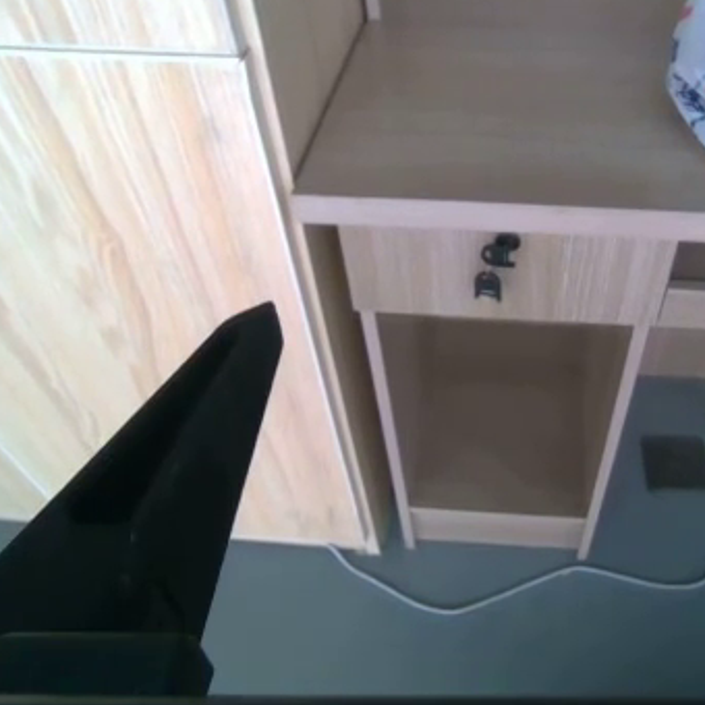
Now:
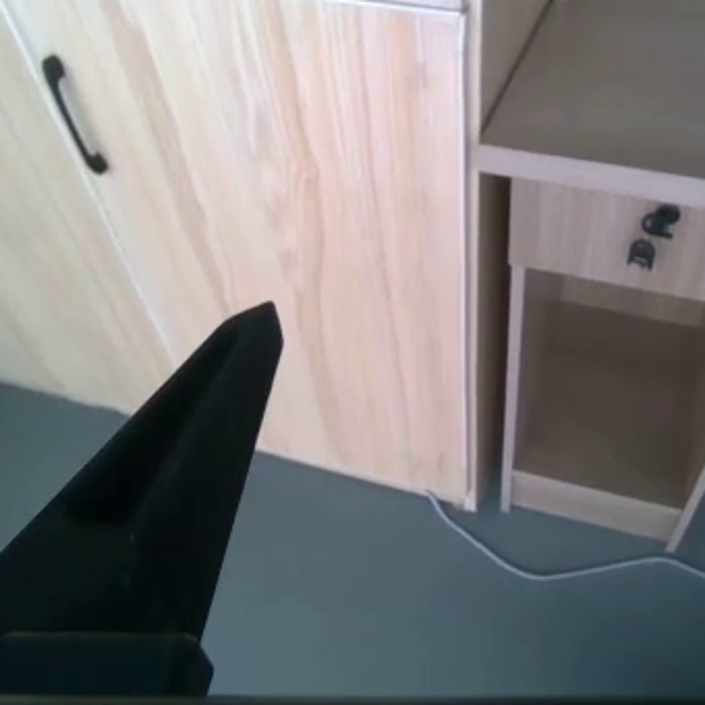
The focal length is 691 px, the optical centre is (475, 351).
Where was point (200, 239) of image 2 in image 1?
[5, 327]
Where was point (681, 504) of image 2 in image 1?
[584, 513]
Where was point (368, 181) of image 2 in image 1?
[179, 246]
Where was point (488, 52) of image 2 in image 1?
[284, 94]
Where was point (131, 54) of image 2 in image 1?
out of view
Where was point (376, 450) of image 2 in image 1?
[259, 514]
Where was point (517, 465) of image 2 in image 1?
[413, 502]
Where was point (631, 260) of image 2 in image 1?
[478, 292]
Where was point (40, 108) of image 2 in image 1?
out of view
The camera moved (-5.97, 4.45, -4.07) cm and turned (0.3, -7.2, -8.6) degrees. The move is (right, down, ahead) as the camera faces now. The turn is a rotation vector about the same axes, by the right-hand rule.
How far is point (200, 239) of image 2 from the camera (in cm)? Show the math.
In image 1: (5, 327)
Lens distortion: small
With the camera's turn undone = (5, 327) rotated by (-0.3, 7.2, 8.6) degrees = (130, 273)
Shift in x = 130 - 200 = -70 px
Pixels from centre = 130 - 475 = -345 px
Depth = (focal length · move right - pixels from centre · move ahead) / shift = (691 · (-5.97) - (-345) · (-4.07)) / (-70) = (-4125.27 - 1404.15) / (-70) = -5529.42 / (-70) = 79.0 cm
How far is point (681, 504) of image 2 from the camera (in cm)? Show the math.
In image 1: (584, 513)
Lens distortion: small
With the camera's turn undone = (584, 513) rotated by (-0.3, 7.2, 8.6) degrees = (648, 543)
Shift in y = 543 - 504 = 39 px
Pixels from centre = 543 - 351 = 192 px
Depth = (focal length · move down - pixels from centre · move ahead) / shift = (691 · 4.45 - 192 · (-4.07)) / 39 = (3074.95 - (-781.44)) / 39 = 3856.39 / 39 = 98.9 cm
